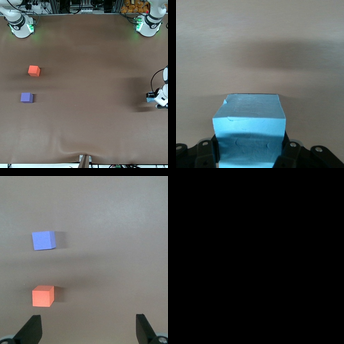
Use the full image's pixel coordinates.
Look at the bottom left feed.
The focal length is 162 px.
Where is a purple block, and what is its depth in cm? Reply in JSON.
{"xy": [43, 240], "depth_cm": 53.5}
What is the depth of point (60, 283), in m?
0.624
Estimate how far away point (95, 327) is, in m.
0.654
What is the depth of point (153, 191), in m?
0.564
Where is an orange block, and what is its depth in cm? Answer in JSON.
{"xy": [43, 296], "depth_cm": 57.3}
